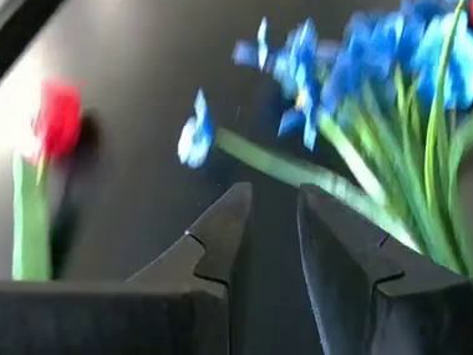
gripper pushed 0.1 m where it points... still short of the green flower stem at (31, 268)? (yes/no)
No

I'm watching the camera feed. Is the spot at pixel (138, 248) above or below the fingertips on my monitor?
In the photo, the spot at pixel (138, 248) is below the fingertips.

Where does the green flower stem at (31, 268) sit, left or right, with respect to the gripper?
Left, judging by the image.

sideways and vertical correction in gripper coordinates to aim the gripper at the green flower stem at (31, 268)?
Move the gripper 0.117 m left and 0.077 m down.

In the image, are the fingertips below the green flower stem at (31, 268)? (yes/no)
No.

